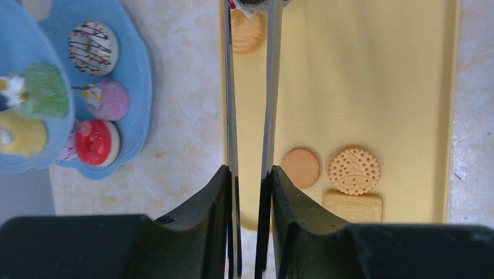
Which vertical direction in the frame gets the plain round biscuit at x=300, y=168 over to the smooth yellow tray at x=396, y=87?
Up
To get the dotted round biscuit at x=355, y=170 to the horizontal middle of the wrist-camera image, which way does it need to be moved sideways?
Left
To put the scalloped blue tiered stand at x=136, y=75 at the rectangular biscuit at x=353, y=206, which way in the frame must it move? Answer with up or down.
Down
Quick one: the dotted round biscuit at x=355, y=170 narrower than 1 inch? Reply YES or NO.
NO
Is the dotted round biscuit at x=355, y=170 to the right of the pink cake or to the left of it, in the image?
Right
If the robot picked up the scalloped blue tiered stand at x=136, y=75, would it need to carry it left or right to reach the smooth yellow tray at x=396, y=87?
Right
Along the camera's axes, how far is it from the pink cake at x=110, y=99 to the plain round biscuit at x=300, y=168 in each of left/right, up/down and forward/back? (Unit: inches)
Right by 9.4 inches, down by 3.3 inches, back by 2.3 inches
